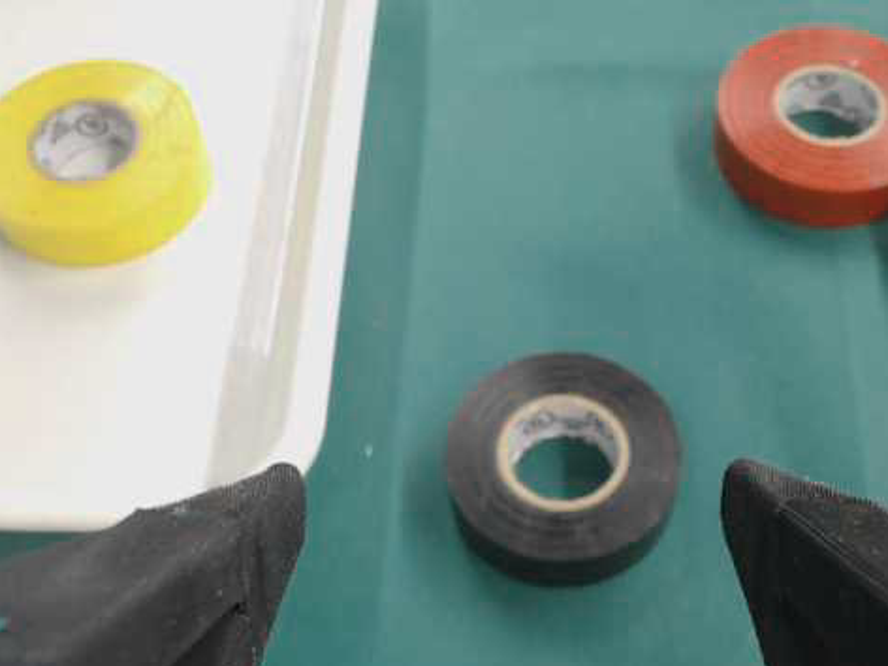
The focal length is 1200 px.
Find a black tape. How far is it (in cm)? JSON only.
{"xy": [539, 544], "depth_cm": 32.1}
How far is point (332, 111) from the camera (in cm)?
36.9
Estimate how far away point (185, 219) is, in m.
0.395
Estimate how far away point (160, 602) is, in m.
0.113
